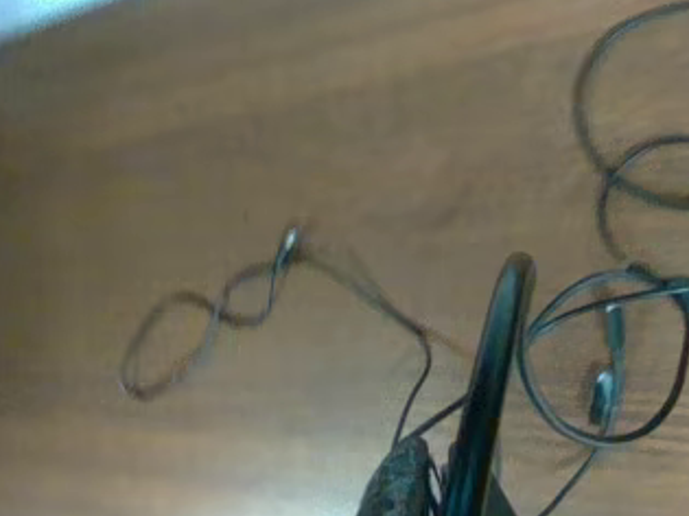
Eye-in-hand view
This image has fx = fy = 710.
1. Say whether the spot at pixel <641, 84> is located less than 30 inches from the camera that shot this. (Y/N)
Y
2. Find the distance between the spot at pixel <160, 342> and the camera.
around 68.2 centimetres
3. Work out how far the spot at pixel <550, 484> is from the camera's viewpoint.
around 46.0 centimetres
